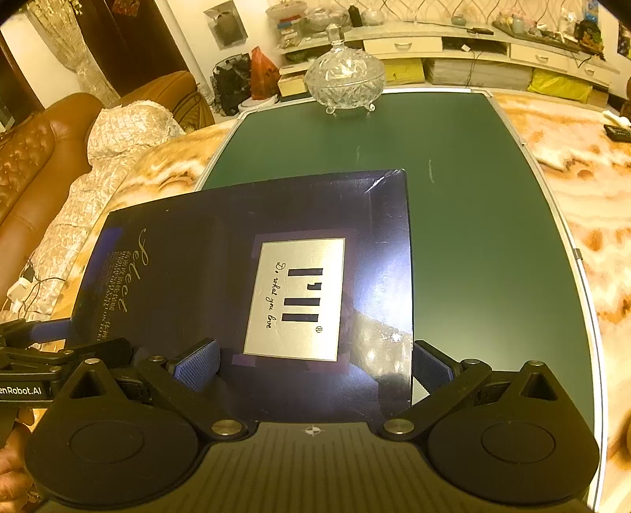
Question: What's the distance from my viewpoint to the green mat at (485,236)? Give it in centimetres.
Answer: 29.1 cm

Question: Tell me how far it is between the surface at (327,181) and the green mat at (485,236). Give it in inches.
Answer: 9.0 in

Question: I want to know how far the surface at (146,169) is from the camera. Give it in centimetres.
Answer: 64.7 cm

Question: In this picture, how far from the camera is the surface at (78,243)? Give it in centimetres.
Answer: 77.0 cm

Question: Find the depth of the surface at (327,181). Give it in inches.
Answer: 6.2 in

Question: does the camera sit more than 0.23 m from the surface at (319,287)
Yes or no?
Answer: no

